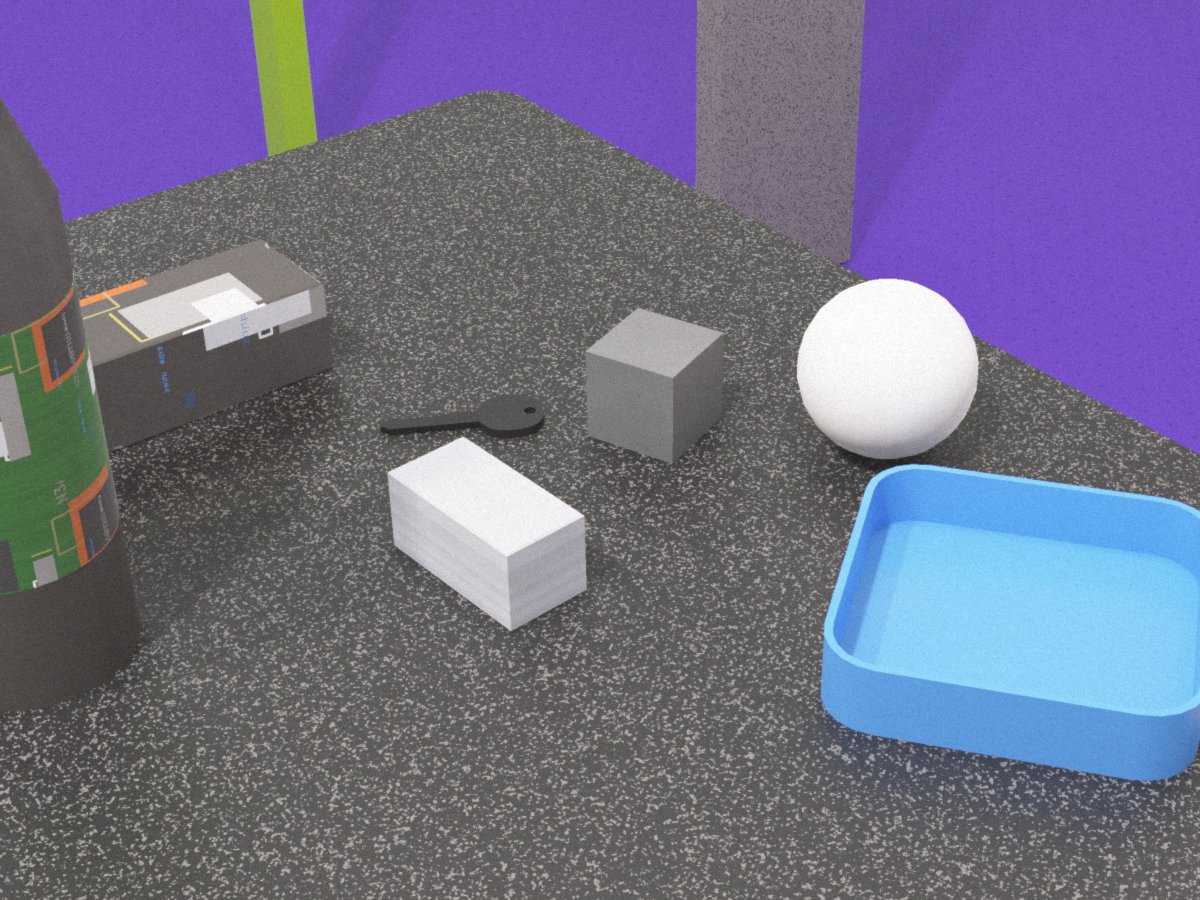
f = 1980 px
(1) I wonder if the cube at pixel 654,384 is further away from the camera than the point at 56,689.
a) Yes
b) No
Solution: a)
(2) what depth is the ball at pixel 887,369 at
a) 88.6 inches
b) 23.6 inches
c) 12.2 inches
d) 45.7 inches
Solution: b)
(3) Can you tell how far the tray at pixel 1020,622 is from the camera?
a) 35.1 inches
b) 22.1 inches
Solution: b)
